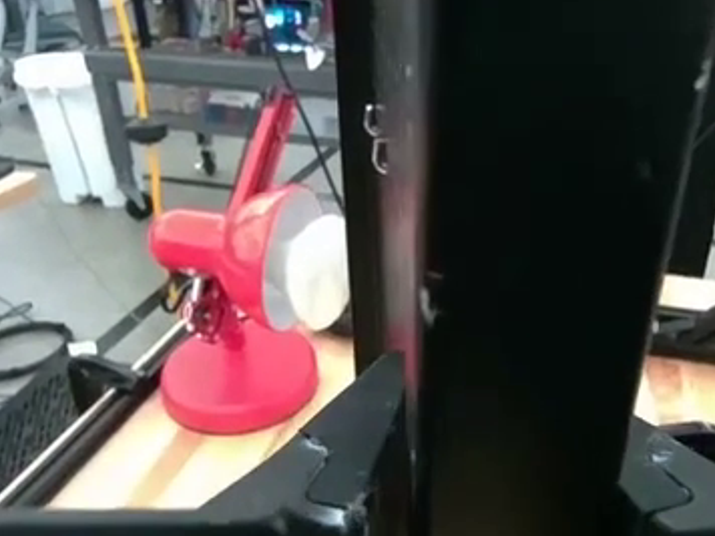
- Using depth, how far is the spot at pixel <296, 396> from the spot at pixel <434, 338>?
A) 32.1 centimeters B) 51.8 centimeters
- B
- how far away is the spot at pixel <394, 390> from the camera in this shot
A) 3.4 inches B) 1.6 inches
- A
